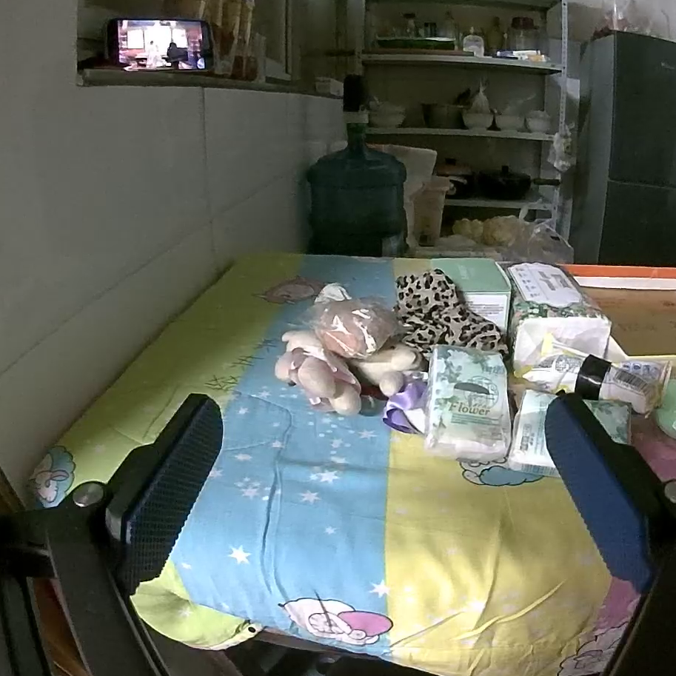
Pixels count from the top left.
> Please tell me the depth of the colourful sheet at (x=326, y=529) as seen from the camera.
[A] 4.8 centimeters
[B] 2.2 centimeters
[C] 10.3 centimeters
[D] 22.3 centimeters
[D]
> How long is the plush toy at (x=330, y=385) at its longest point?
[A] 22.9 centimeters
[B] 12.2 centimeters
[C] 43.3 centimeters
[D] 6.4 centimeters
[D]
